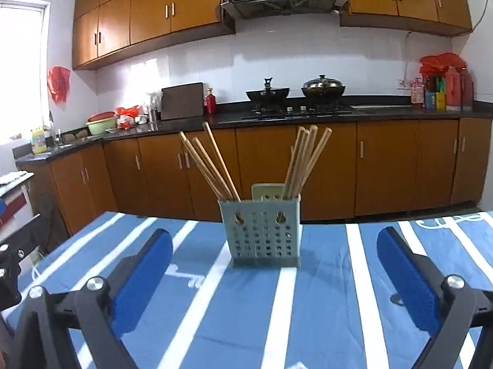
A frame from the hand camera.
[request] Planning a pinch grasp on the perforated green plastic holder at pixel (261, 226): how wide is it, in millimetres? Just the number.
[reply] 128
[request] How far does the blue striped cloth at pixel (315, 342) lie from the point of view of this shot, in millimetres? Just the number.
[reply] 264
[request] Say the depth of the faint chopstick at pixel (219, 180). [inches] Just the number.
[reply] 14.6
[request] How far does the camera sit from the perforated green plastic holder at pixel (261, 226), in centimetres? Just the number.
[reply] 40.6
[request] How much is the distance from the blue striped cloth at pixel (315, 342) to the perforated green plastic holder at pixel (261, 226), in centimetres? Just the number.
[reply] 21.0
